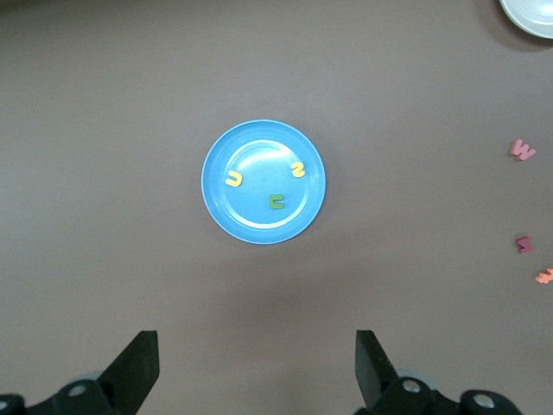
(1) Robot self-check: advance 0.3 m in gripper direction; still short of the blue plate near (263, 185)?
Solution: Yep.
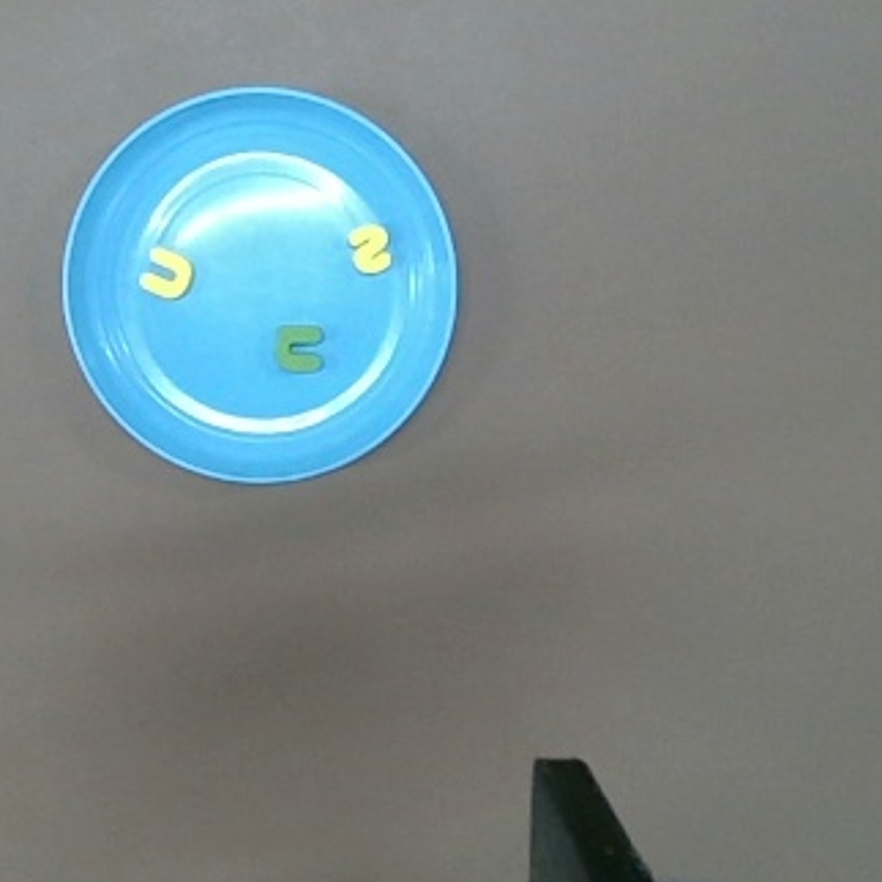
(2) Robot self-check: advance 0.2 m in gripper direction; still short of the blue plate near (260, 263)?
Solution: Yep.
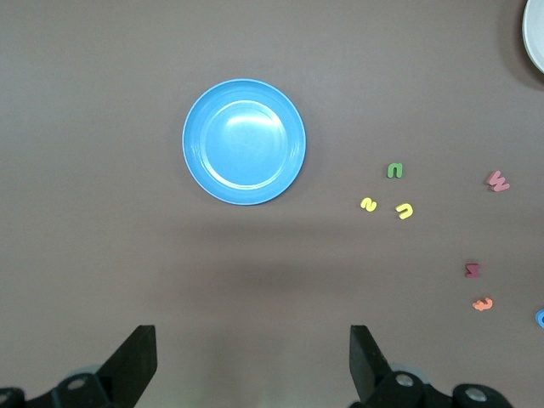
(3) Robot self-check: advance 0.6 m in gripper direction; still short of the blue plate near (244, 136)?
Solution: Nope.
